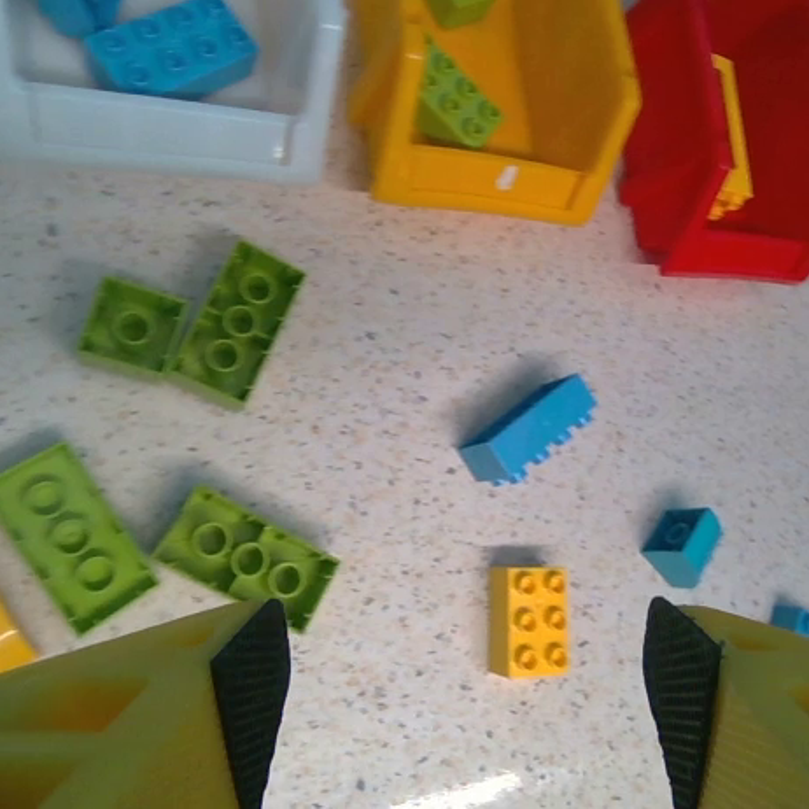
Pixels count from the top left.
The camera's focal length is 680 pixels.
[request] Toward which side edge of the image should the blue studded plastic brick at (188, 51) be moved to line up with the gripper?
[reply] Right
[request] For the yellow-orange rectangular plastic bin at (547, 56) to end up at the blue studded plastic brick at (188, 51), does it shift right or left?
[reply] Left
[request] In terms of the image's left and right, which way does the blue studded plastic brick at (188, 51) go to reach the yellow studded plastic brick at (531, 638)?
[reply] Right
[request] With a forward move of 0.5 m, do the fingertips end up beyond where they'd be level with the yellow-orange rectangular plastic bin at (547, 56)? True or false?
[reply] True
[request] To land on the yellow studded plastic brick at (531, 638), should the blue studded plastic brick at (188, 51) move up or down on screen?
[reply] Down
